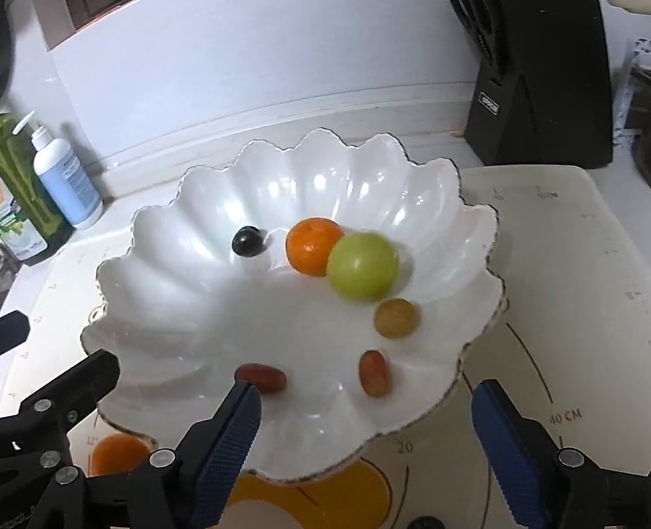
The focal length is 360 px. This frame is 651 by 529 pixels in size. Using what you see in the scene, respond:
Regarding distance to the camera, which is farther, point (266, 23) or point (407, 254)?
point (266, 23)

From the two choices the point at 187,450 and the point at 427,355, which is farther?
the point at 427,355

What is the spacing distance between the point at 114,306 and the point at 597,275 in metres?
0.383

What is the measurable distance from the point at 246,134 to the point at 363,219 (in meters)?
0.215

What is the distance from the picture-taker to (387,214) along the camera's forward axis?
0.283 metres

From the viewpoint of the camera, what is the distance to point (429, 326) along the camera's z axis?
0.213 m

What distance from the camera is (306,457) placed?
15.4cm

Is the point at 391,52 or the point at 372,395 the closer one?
the point at 372,395

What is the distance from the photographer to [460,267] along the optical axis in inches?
8.41

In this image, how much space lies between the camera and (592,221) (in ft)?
0.907

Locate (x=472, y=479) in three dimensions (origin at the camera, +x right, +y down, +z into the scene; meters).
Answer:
(0.081, 0.122, 0.167)

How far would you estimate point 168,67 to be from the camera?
355 millimetres

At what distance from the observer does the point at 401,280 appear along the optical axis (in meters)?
0.255

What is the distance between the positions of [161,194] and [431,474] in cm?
43.7

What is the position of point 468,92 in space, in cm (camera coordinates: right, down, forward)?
(16.8, -21.4, 38.2)

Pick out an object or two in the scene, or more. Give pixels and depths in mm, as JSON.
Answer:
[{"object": "mandarin", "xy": [314, 246], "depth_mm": 259}, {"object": "small brownish fruit", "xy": [395, 317], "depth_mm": 216}, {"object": "green round fruit", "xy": [363, 266], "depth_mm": 232}, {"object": "dark grape", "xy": [247, 241], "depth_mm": 295}, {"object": "white scalloped bowl", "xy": [184, 295], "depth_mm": 285}]

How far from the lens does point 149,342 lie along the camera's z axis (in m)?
0.244

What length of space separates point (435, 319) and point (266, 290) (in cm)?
13.3
